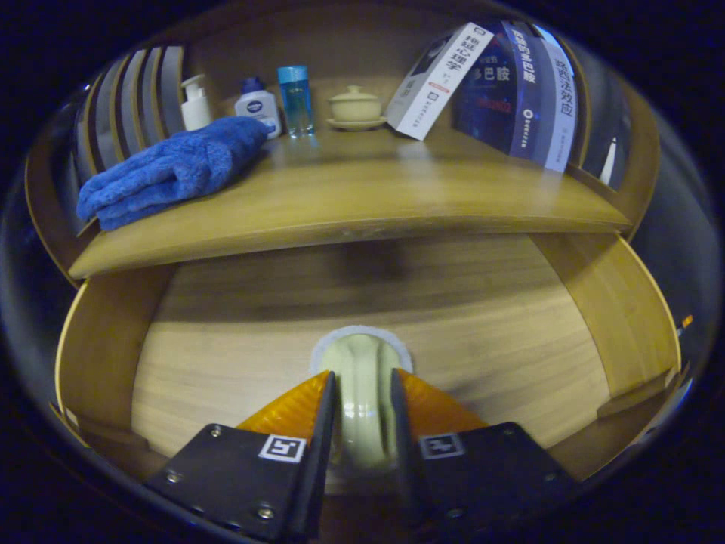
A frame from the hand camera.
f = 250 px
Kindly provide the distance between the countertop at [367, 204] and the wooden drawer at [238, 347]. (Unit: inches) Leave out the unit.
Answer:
7
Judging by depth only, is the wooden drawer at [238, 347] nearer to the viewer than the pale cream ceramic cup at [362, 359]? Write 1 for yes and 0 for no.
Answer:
0
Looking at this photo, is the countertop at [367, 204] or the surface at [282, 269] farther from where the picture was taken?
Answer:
surface at [282, 269]
